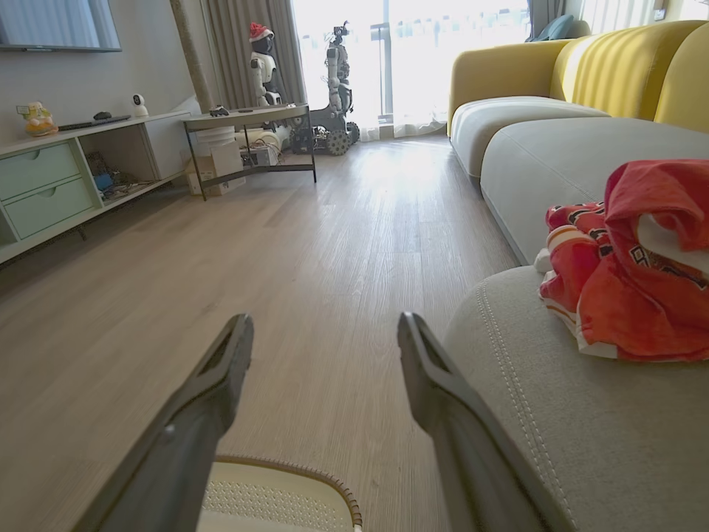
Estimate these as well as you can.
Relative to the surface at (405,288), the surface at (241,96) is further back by 2.39 m.
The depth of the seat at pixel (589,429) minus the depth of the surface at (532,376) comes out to -0.06 m.
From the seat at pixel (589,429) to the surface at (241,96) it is 3.96 m.
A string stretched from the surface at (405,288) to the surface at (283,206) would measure 1.12 m.
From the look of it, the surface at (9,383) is 0.88 m from the camera.
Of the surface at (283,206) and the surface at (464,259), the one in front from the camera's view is the surface at (464,259).
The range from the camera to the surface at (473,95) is 2.70 m.
